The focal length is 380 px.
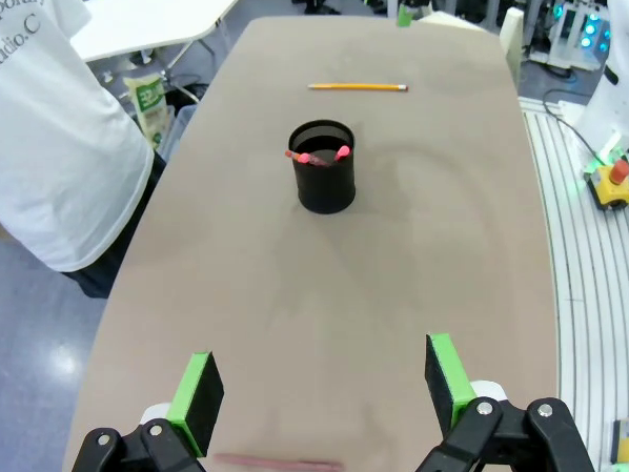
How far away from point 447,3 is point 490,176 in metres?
2.069

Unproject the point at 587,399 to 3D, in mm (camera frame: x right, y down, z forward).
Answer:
(441, 261, 464)

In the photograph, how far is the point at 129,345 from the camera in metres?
0.452

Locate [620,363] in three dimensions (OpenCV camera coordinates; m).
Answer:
(0.527, 0.214, 0.481)

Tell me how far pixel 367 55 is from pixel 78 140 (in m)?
0.576

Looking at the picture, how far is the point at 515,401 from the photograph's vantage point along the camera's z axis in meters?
0.370

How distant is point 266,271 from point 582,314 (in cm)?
53.3

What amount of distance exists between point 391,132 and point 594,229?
1.499 ft

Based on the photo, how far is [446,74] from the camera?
0.670 metres

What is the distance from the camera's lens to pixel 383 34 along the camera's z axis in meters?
0.762

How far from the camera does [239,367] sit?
0.428 m

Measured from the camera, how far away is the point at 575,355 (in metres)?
0.504

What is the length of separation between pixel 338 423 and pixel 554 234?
1.732 ft

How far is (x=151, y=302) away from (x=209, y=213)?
0.154 metres

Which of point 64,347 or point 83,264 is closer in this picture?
point 83,264

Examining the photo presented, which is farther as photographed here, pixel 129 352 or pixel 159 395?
pixel 129 352

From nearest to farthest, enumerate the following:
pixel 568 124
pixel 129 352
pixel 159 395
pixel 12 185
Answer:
pixel 159 395, pixel 129 352, pixel 12 185, pixel 568 124

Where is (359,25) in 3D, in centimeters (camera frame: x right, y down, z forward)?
(10.2, -48.5, 78.6)

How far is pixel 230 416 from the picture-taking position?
1.305ft

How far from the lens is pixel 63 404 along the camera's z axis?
1.295 meters

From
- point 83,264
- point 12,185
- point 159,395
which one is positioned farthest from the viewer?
point 83,264

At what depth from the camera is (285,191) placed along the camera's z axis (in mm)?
553

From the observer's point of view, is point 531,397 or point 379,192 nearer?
point 531,397
